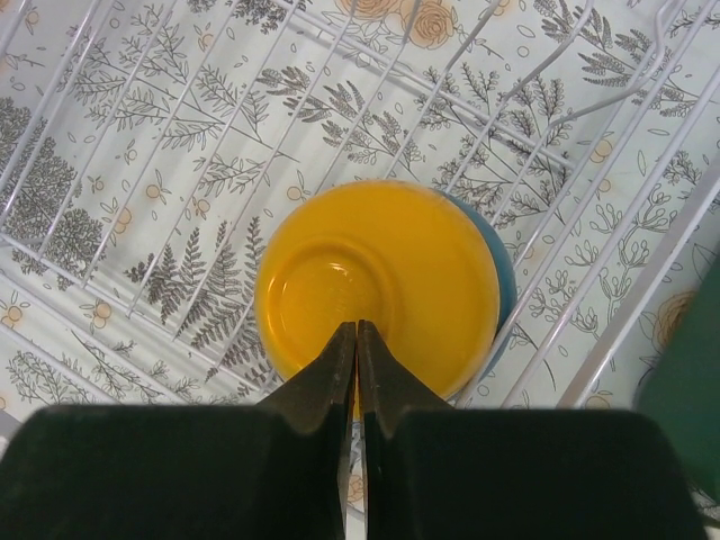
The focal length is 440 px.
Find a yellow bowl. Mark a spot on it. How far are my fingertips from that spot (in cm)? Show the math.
Where the fingertips would meet: at (356, 331), depth ≈ 14.9 cm
Yellow bowl: at (386, 253), depth ≈ 15.5 cm
Ahead = object depth - fingertip depth = 15.5 - 14.9 = 0.6 cm
Right of the fingertips ≈ 1.0 cm
Down from the fingertips ≈ -2.7 cm
Straight-line distance = √(ahead² + right² + down²) = √(0.6² + 1.0² + (-2.7)²) = 2.9 cm
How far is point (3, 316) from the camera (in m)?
0.28
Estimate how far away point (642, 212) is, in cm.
23.7
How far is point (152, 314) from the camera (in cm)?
26.8
